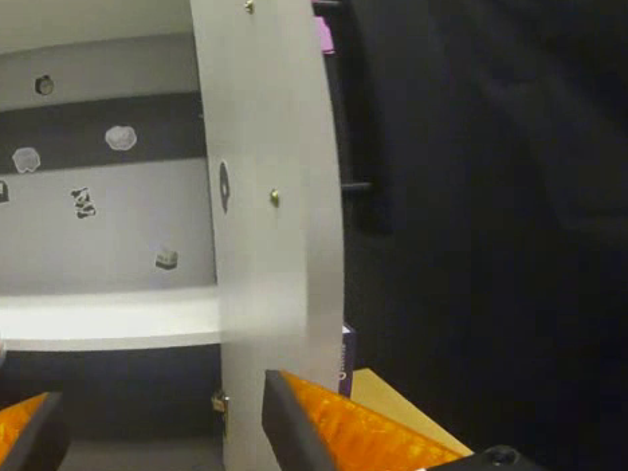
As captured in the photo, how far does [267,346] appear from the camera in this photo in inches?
9.38

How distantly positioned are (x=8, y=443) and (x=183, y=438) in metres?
0.57

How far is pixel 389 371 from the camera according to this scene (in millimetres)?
1137

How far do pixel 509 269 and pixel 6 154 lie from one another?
1.19 metres

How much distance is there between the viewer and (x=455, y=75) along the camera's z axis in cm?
111.3

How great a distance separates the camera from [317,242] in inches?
6.69

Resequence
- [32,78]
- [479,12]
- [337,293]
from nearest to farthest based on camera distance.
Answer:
[337,293]
[32,78]
[479,12]

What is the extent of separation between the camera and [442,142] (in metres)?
1.12

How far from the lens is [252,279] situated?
0.870 feet

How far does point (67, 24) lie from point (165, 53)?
0.21 meters

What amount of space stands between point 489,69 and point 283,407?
116.1 centimetres

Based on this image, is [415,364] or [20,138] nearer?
[20,138]

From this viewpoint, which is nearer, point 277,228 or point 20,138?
point 277,228

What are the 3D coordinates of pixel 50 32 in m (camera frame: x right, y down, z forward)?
(-0.398, -0.381, 0.526)

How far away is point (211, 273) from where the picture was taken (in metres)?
0.79

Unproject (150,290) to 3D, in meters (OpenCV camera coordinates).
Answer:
(-0.257, 0.104, 0.650)

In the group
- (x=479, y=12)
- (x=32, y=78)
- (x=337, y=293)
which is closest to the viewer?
(x=337, y=293)

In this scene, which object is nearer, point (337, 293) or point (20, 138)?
point (337, 293)

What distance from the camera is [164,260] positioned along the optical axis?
2.492 feet

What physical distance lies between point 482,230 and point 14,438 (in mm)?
1157

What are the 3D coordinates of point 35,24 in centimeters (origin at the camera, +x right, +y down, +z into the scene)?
(-39.4, -37.2, 47.8)

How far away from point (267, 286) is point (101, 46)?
0.71 meters

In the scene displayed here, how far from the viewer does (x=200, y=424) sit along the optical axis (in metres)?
0.61
